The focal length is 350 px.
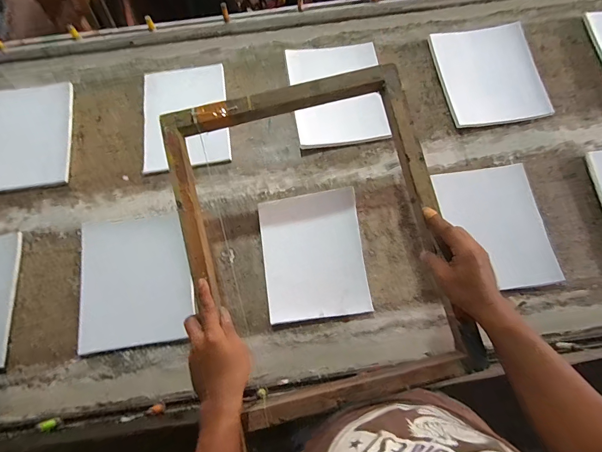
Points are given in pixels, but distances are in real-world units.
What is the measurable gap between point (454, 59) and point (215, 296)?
75.9 centimetres

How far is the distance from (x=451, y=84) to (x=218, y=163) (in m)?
0.573

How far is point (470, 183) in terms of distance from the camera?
2.585 ft

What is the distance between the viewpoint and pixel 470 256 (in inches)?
19.63

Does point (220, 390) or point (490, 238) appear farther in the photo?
point (490, 238)

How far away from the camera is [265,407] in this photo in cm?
51.2

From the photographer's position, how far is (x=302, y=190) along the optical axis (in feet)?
2.626

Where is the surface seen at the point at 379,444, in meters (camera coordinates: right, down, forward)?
(0.086, 0.240, 0.388)

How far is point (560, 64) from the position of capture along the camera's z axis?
2.780 feet

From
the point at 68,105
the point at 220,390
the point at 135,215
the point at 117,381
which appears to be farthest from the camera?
the point at 68,105

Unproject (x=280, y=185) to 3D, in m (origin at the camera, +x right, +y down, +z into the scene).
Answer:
(-0.047, -0.092, 0.801)

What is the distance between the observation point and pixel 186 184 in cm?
56.0

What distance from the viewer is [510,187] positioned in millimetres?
745

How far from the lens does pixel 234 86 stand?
2.837ft

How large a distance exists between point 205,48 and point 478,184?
73.4 cm

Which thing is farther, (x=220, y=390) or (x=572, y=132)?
(x=572, y=132)

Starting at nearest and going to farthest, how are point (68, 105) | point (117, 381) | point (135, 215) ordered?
point (117, 381) < point (135, 215) < point (68, 105)

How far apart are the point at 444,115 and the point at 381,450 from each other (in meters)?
0.718

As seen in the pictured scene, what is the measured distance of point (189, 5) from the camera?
1414 mm

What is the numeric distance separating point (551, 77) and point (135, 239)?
102.3 cm

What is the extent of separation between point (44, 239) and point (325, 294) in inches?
23.83

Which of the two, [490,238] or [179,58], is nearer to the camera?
[490,238]

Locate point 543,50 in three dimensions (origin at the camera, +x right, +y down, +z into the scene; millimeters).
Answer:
(581, -420, 847)
